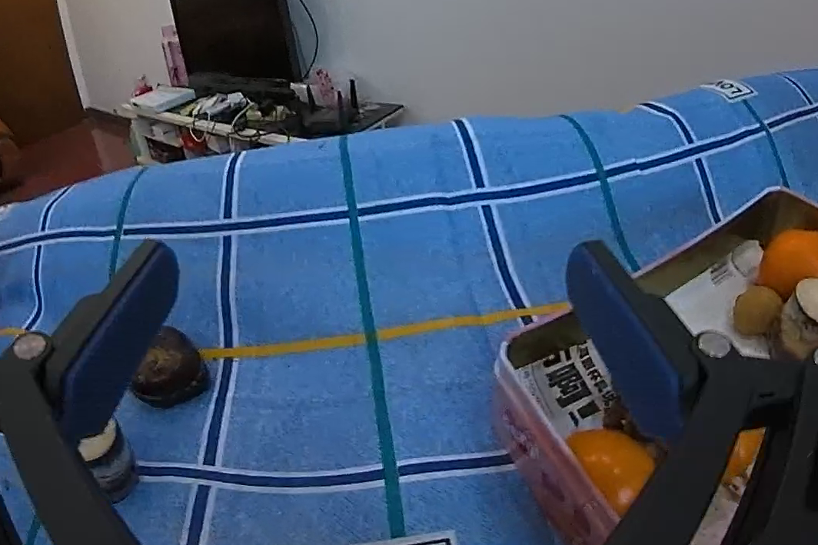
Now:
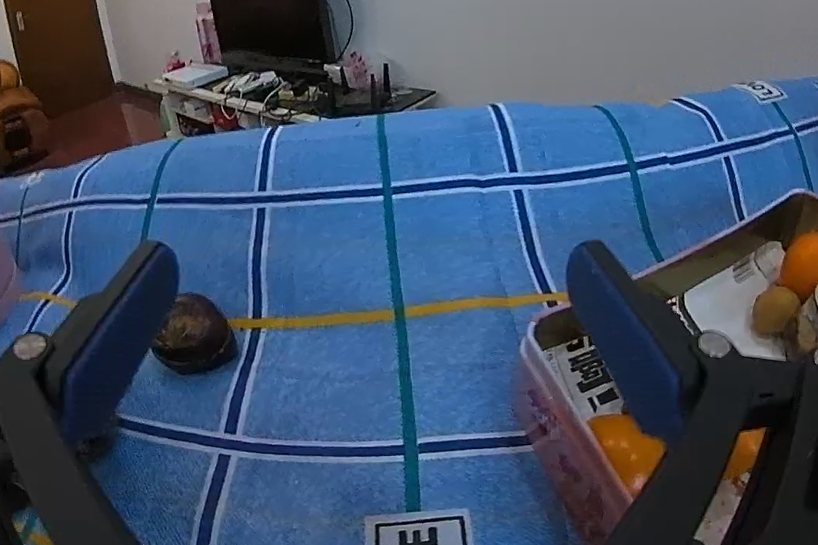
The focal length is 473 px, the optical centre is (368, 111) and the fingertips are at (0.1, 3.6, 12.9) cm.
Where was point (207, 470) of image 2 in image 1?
[188, 503]
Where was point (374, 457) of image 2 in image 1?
[356, 484]
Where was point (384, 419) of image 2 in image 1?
[363, 444]
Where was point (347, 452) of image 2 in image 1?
[328, 480]
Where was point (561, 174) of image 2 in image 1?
[529, 186]
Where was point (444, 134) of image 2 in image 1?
[409, 152]
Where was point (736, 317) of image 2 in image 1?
[716, 320]
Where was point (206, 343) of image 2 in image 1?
[179, 376]
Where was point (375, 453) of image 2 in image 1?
[356, 480]
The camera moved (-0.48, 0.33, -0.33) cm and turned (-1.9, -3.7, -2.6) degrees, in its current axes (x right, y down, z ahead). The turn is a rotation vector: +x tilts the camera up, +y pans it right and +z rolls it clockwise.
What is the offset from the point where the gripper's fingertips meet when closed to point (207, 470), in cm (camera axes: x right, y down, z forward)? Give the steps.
Same point in image 1: (188, 503)
Lens distortion: too large to triangulate
Depth by eye ≈ 14.3 cm
Right of the camera ≈ -6.6 cm
Down from the camera ≈ 14.7 cm
Offset = (right, down, depth) - fingertips = (-6.6, 14.7, 14.3) - (0.1, 3.6, 12.9) = (-6.7, 11.1, 1.4) cm
Between the fingers? no
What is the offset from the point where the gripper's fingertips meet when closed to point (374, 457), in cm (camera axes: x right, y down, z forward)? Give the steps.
Same point in image 1: (356, 484)
Lens distortion: too large to triangulate
Depth by eye ≈ 14.8 cm
Right of the camera ≈ 0.3 cm
Down from the camera ≈ 13.5 cm
Offset = (right, down, depth) - fingertips = (0.3, 13.5, 14.8) - (0.1, 3.6, 12.9) = (0.2, 9.9, 1.9) cm
Between the fingers? no
